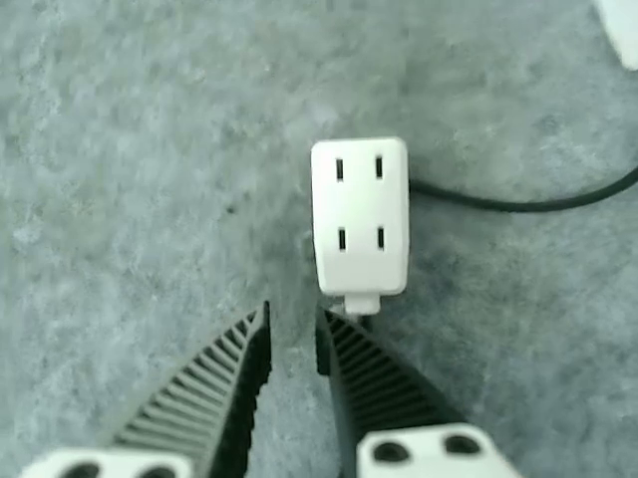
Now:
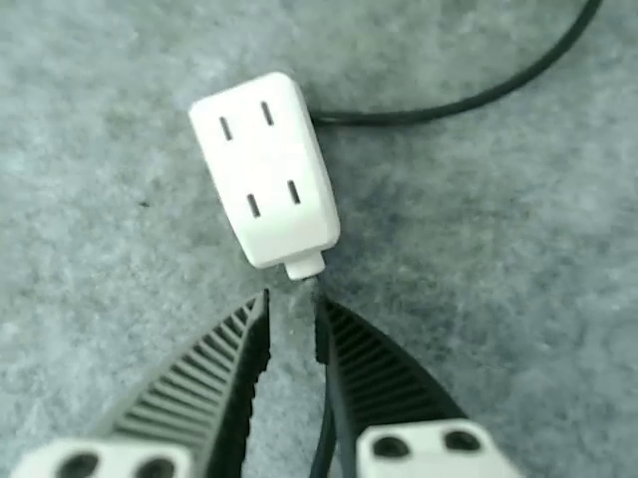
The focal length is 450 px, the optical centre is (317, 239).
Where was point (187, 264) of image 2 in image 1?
[253, 272]
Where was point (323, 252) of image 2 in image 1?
[382, 296]
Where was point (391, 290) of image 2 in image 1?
[430, 345]
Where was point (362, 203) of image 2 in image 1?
[423, 263]
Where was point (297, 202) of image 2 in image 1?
[380, 247]
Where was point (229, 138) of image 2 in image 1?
[339, 178]
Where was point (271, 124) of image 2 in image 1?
[379, 177]
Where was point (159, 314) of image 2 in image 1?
[212, 311]
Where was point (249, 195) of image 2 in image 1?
[341, 230]
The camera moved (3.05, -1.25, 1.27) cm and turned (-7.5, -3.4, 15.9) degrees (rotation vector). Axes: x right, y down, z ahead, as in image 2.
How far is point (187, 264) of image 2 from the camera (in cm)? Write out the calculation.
Same point in image 1: (253, 272)
Lens distortion: small
With the camera's turn undone = (253, 272) rotated by (7.5, 3.4, -15.9) degrees = (283, 226)
Parallax in x = 283 − 187 = 96 px
Pixels from centre = 283 − 317 = -34 px
Depth = (focal length × move right − pixels from centre × move ahead) ÷ parallax = (450 × 3.05 − (-34) × 1.27) ÷ 96 = (1372.5 − (-43.18)) ÷ 96 = 1415.68 ÷ 96 = 14.7 cm
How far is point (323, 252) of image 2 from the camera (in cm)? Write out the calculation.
Same point in image 1: (382, 296)
Lens distortion: small
With the camera's turn undone = (382, 296) rotated by (7.5, 3.4, -15.9) degrees = (414, 214)
Parallax in x = 414 − 323 = 91 px
Pixels from centre = 414 − 317 = 97 px
Depth = (focal length × move right − pixels from centre × move ahead) ÷ parallax = (450 × 3.05 − 97 × 1.27) ÷ 91 = (1372.5 − 123.19) ÷ 91 = 1249.31 ÷ 91 = 13.7 cm
